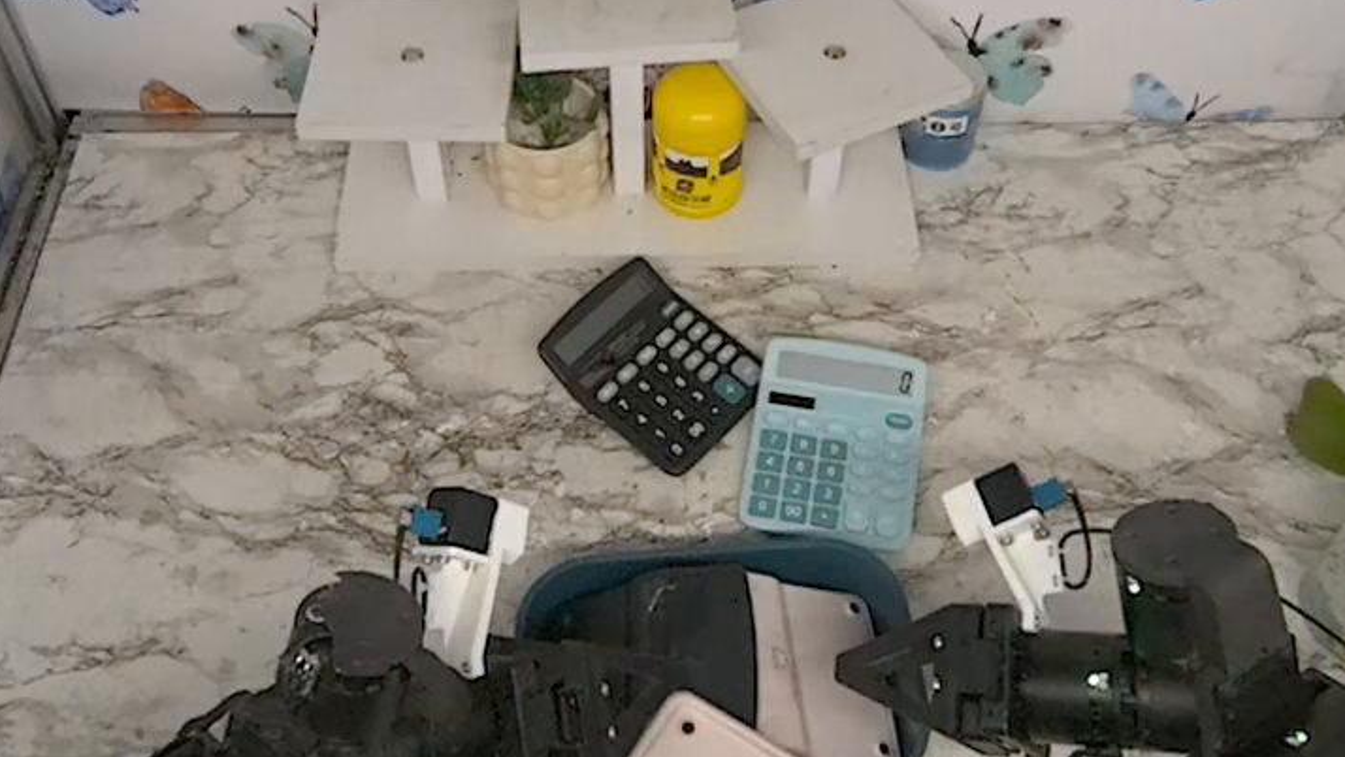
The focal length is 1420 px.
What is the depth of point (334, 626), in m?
0.616
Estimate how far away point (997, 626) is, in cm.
71.0
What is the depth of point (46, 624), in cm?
94.7
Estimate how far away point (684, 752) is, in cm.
77.8
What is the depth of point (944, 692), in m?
0.718
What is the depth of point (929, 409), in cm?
103.8
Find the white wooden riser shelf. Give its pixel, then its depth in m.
(415, 172), 1.140 m
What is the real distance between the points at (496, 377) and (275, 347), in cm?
17.4
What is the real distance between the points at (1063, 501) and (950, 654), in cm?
10.5
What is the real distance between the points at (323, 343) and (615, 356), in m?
0.229
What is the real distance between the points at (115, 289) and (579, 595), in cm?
48.0
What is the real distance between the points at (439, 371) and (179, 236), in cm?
26.6
